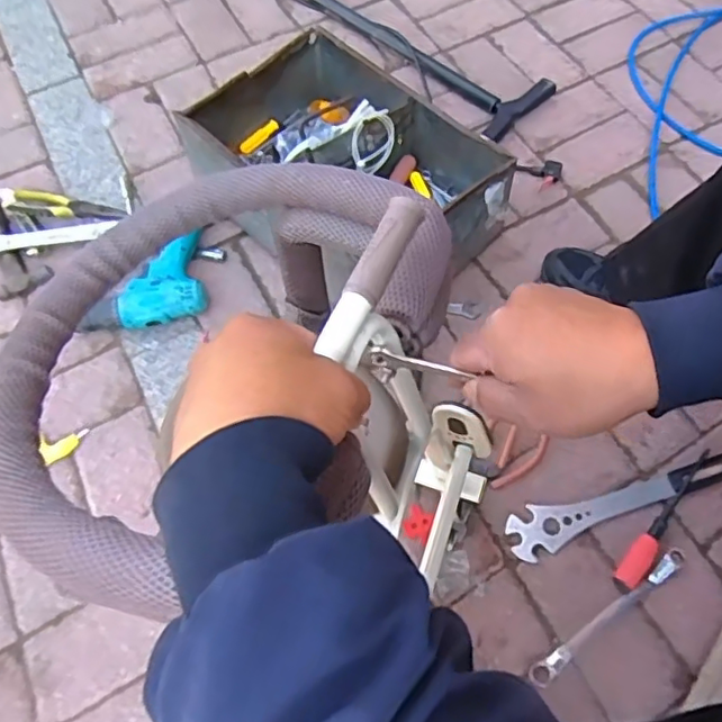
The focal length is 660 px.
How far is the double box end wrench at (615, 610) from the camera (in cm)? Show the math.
Edge pixels: (532, 682), (679, 553)
Real span across the line of sight ≈ 21.8 cm
Span in pixels = sqrt((679 - 532)^2 + (682 - 553)^2) = 196 px
Distance = focal length * real span / span in pixels = 660 * 21.8 / 196 = 73.4 cm
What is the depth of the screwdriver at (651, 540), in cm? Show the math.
Edge pixels: (707, 456), (620, 588)
Real span across the line of sight ≈ 18.7 cm
Span in pixels = sqrt((707 - 620)^2 + (588 - 456)^2) = 158 px
Distance = focal length * real span / span in pixels = 660 * 18.7 / 158 = 78.1 cm
